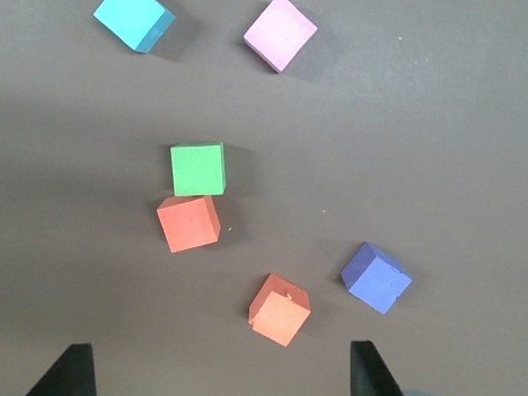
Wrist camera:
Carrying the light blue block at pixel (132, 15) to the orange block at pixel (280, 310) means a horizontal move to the right in the frame.
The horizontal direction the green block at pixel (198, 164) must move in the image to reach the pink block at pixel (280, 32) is right.
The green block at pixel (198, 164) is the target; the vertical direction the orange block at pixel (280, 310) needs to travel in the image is up.
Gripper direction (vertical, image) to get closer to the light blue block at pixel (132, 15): up.
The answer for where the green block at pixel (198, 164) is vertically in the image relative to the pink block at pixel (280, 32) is down.
